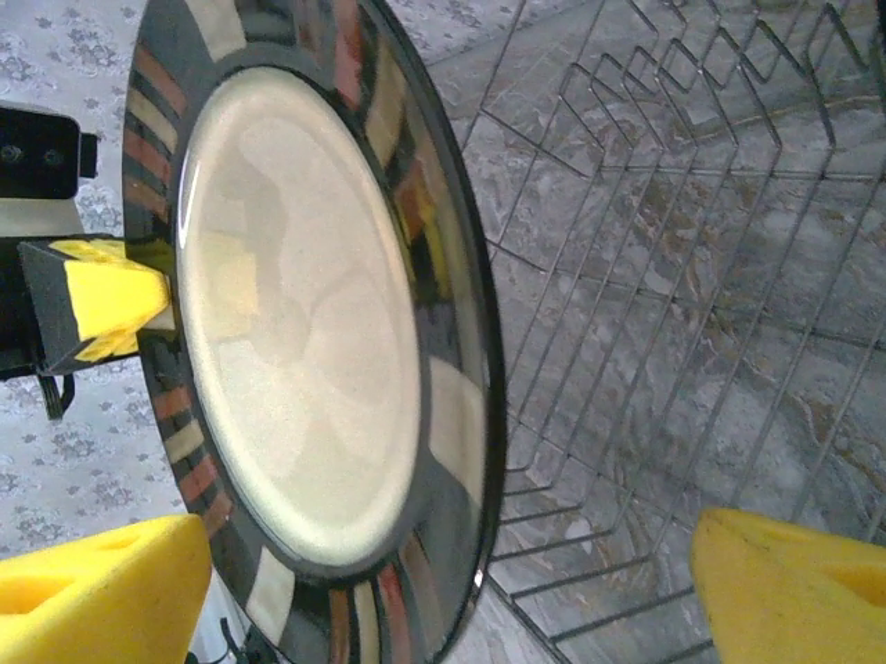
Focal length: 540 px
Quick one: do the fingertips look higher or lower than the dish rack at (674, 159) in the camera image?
lower
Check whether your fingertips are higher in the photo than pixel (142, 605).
yes
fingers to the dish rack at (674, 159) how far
35.7 centimeters
